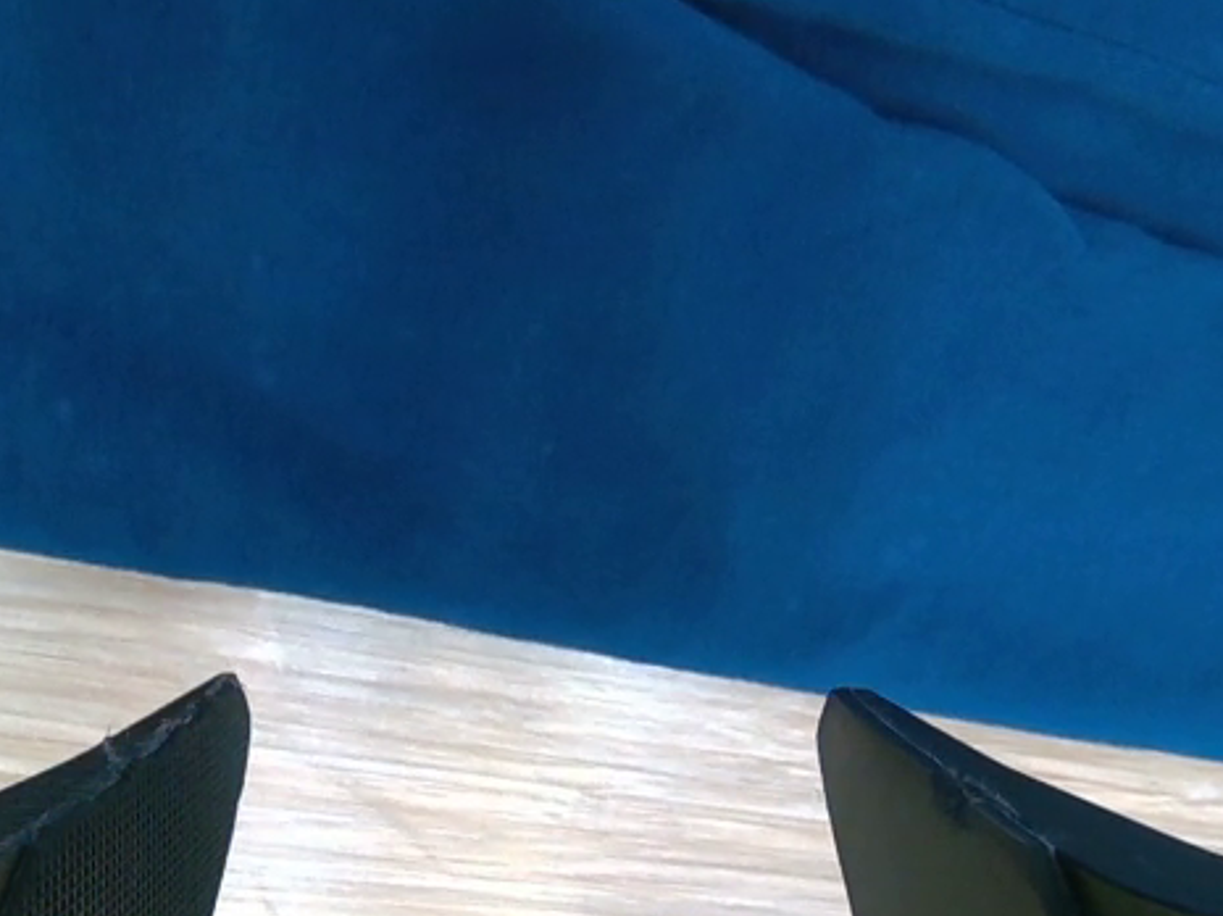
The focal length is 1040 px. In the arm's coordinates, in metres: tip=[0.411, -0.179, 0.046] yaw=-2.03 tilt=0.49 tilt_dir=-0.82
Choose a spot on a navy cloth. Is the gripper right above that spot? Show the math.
Navy cloth: at (511, 282)
Where the gripper would land: (511, 616)
Gap right in the image ≈ 0.000 m
Gap up in the image ≈ 0.055 m
Image right, in the arm's axes = (cos(yaw), sin(yaw)) = (cos(-2.03), sin(-2.03)) = (-0.443, -0.896)
Image up, in the arm's axes = (-sin(yaw), cos(yaw)) = (0.896, -0.443)
Move = gap right × image right + gap up × image up = 0.000 × (-0.443, -0.896) + 0.055 × (0.896, -0.443) = (0.049, -0.024) m
Goal = tip + move = (0.411, -0.179) + (0.049, -0.024) = (0.460, -0.203) m
Length of the move = √(0.049² + (-0.024)²) = 0.055 m
Lined up (within 0.02 m)? 0.055 ≥ 0.02, so no
